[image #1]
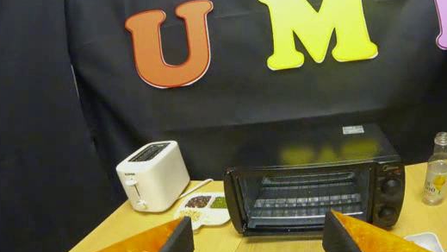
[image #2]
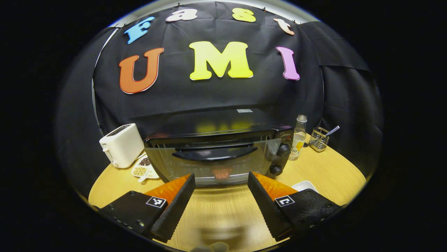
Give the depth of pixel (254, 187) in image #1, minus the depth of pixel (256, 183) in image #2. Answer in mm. 471
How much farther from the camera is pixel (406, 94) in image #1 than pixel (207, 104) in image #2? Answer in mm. 145
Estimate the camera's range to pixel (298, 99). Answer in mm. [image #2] 587
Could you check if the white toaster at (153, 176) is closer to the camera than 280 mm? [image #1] no
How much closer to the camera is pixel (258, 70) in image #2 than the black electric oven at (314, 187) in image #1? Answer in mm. 93
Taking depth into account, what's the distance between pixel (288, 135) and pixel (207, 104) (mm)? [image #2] 409
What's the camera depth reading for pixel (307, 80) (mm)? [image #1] 738
